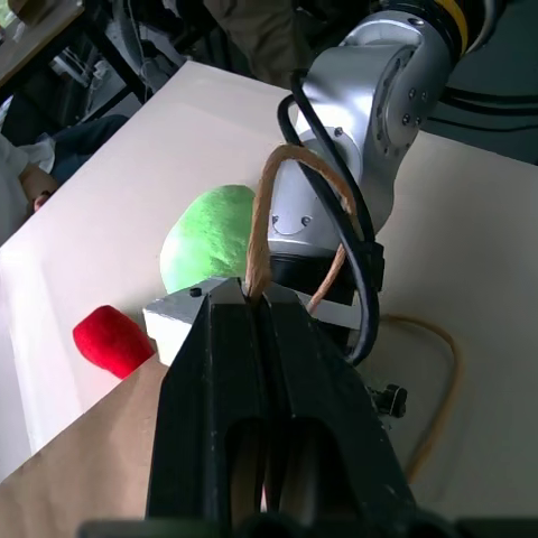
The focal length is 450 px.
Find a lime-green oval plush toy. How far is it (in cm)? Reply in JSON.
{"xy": [205, 246], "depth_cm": 26.5}
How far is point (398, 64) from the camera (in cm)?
18.9
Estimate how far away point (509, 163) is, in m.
0.244
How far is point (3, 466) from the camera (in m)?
0.363
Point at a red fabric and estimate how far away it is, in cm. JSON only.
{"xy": [111, 341], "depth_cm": 29.1}
